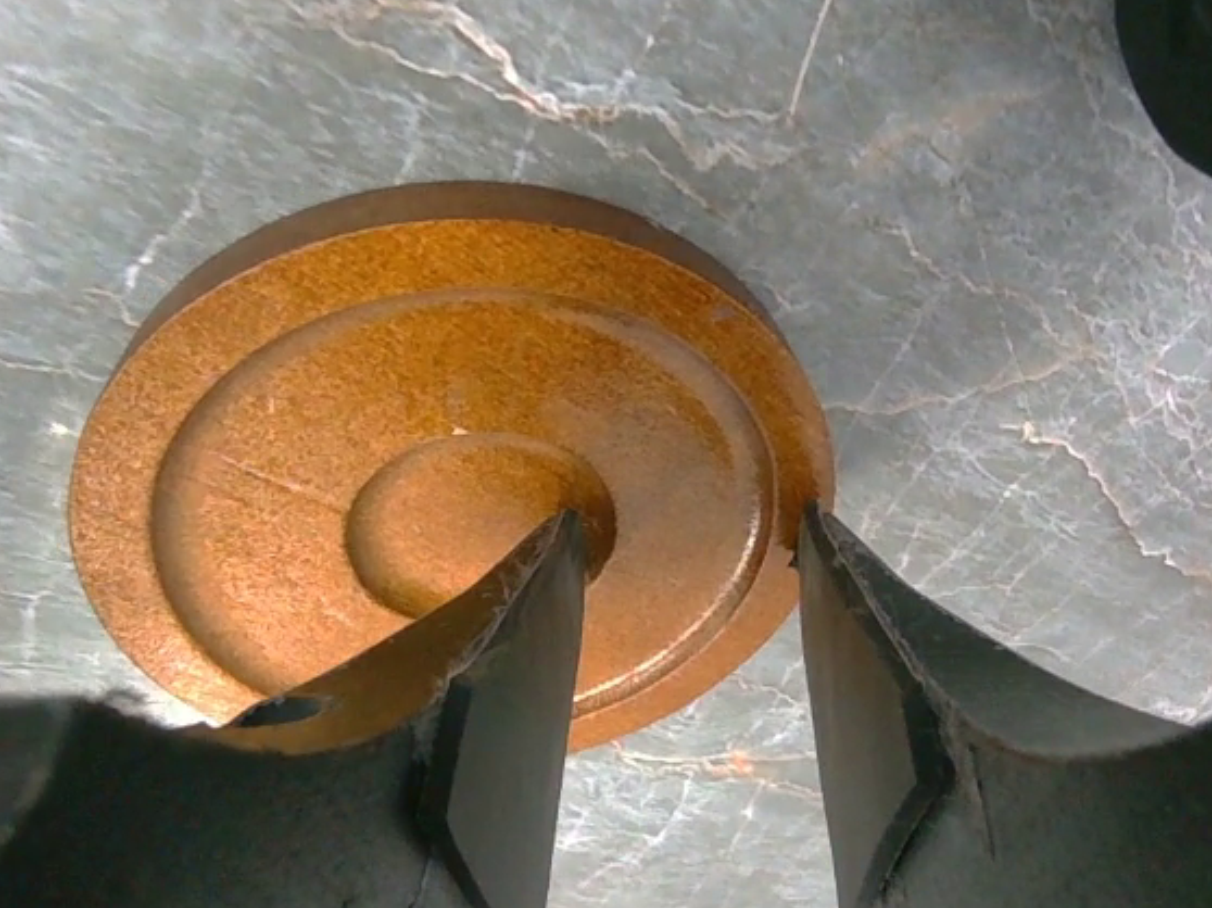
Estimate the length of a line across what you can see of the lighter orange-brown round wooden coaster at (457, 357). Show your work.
Actual span ≈ 10.6 cm
Edge pixels: (86, 430), (831, 488)
Span in the image = √((831 − 86)² + (488 − 430)²) = 747 px
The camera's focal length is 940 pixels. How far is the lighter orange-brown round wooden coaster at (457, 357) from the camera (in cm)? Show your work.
Depth = focal length × actual span ÷ span in the image = 940 × 10.6 ÷ 747 = 13.3 cm
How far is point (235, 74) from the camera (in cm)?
10.5
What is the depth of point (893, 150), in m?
0.13
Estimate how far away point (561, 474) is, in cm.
14.1
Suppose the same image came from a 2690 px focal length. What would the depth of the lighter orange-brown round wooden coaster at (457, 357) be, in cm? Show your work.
Depth = focal length × actual span ÷ span in the image = 2690 × 10.6 ÷ 747 = 38.2 cm
